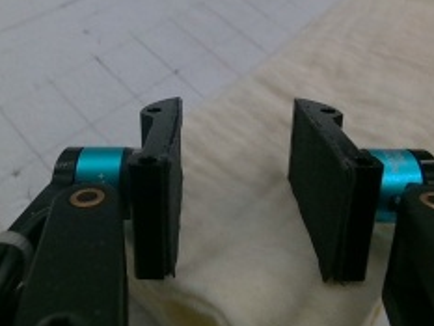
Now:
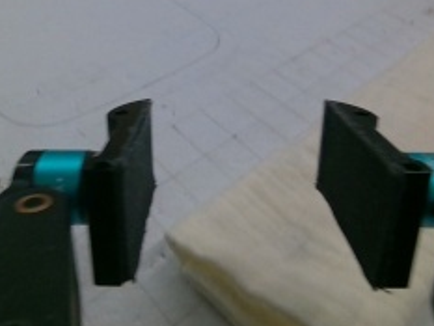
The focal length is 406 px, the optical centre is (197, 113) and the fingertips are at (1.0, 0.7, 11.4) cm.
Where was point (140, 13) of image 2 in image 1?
out of view
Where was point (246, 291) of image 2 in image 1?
[181, 290]
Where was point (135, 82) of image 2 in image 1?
[50, 0]
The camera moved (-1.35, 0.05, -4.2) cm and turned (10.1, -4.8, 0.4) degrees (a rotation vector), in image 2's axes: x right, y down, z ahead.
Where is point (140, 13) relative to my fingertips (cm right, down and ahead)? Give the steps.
In image 1: out of view, so can't triangulate
Estimated depth ≈ 27.8 cm
Right of the camera = (x - centre x) * depth / focal length = (140 - 197) * 27.8 / 406 = -3.9 cm
Down from the camera = (y - centre y) * depth / focal length = (13 - 113) * 27.8 / 406 = -6.8 cm
From the fingertips = (right, down, depth) - fingertips = (-3.9, -6.8, 27.8) - (1.0, 0.7, 11.4) = (-4.9, -7.5, 16.4) cm
Between the fingers? no
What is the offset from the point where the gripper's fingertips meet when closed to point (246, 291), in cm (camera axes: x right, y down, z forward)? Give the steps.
In image 1: (181, 290)
Lens distortion: small
Corrected for the turn = (181, 290) rotated by (-10.1, 4.8, -0.4) degrees = (217, 383)
Parallax in y = 383 - 291 = 92 px
Pixels from centre = 383 - 113 = 270 px
Depth = (focal length * move down - pixels from centre * move ahead) / parallax = (406 * 0.05 - 270 * (-4.2)) / 92 = (20.3 - (-1134)) / 92 = 1154.3 / 92 = 12.5 cm
Right of the camera = (x - centre x) * depth / focal length = (246 - 197) * 12.5 / 406 = 1.5 cm
Down from the camera = (y - centre y) * depth / focal length = (291 - 113) * 12.5 / 406 = 5.5 cm
From the fingertips = (right, down, depth) - fingertips = (1.5, 5.5, 12.5) - (1.0, 0.7, 11.4) = (0.5, 4.8, 1.1) cm
Between the fingers? no
